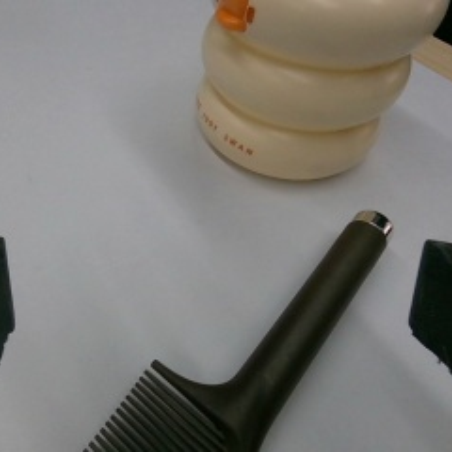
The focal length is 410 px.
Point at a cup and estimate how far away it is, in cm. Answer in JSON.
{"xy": [313, 85], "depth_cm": 17.3}
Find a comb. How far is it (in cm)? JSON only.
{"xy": [285, 347], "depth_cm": 14.7}
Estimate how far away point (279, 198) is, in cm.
21.4
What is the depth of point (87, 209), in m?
0.204
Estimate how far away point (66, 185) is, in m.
0.214
